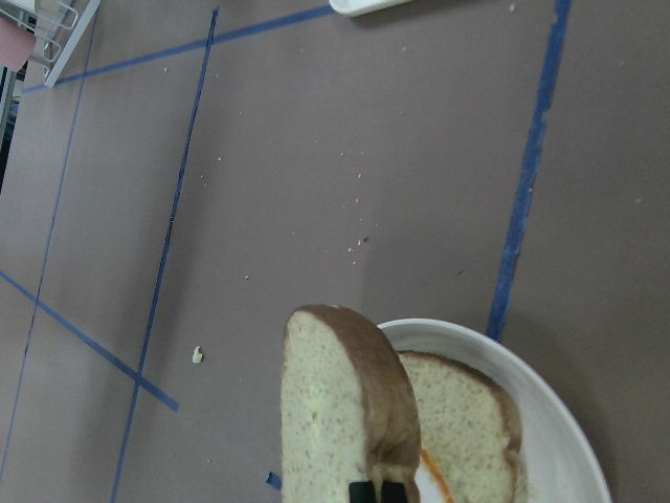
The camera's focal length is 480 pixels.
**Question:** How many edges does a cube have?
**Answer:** 12 edges

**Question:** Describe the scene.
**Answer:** A slice of bread is held at the bottom of the view, near a white plate with more bread on it. The grey surface is marked with blue lines and has a few crumbs scattered on it. A white rack with something pink is partly visible in the top left corner.

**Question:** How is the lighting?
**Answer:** The lighting is rather dim, with soft shading across the scene.

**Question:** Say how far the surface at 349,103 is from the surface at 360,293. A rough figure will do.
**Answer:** ~153 mm

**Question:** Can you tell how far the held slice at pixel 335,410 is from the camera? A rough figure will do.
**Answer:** ~160 mm

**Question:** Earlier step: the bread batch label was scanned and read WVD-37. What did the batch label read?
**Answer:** WVD-37

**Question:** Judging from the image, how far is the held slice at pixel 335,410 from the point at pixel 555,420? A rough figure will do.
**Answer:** ~131 mm

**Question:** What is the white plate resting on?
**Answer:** The grey tabletop

